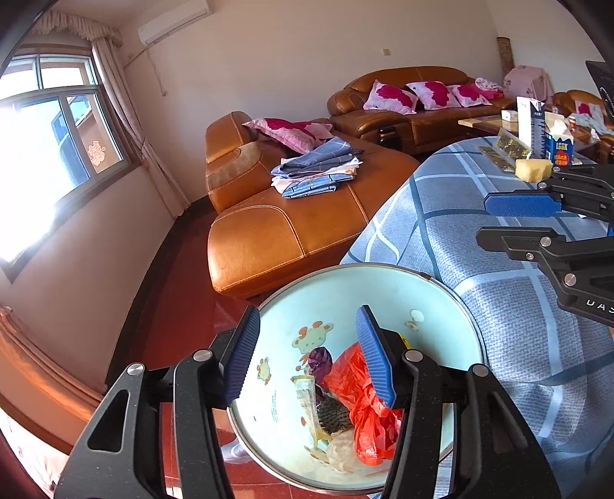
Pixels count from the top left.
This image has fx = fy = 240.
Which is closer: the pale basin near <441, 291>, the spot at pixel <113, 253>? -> The pale basin near <441, 291> is closer.
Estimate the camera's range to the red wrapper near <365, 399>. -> 189 millimeters.
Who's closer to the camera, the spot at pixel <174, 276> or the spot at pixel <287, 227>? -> Closer: the spot at pixel <287, 227>
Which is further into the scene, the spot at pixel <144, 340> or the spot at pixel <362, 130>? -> Probably the spot at pixel <362, 130>.
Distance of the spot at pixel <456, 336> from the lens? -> Approximately 177 millimeters.
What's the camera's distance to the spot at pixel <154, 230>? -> Around 1857 millimeters.
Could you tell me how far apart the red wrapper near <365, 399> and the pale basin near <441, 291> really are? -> It's about 125 millimeters.
